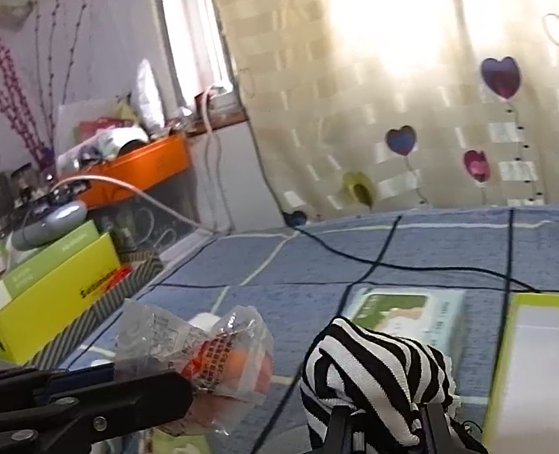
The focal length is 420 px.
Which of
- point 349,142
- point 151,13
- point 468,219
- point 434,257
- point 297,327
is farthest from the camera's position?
point 151,13

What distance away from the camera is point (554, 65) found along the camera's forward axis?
0.422 metres

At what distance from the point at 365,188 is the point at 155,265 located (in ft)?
1.269

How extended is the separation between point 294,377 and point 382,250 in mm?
251

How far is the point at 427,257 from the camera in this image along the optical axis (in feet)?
1.597

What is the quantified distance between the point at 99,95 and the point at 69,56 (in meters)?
0.142

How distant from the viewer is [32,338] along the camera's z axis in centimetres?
55.9

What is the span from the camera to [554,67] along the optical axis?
424 mm

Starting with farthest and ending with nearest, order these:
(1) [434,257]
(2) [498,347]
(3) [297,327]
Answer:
(1) [434,257] > (3) [297,327] > (2) [498,347]

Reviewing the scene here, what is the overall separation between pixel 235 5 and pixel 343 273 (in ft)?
1.443

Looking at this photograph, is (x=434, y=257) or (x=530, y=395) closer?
(x=530, y=395)

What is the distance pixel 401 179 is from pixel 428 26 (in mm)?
242

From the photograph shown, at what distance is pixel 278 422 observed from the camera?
29.7 centimetres

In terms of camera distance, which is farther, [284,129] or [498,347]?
[284,129]

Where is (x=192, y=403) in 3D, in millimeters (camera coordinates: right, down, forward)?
(-37, 66, 149)

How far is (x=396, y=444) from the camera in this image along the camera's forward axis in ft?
0.306

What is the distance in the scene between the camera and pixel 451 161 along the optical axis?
1.851 feet

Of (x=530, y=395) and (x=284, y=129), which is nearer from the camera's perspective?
(x=530, y=395)

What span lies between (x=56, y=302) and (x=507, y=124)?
0.747 m

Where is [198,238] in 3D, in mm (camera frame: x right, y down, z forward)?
(-171, 19, 865)

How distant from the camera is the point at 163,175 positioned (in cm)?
80.3

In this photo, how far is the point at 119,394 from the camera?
0.128 metres

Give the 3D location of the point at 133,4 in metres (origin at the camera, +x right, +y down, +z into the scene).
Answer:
(-0.355, -0.509, 0.807)
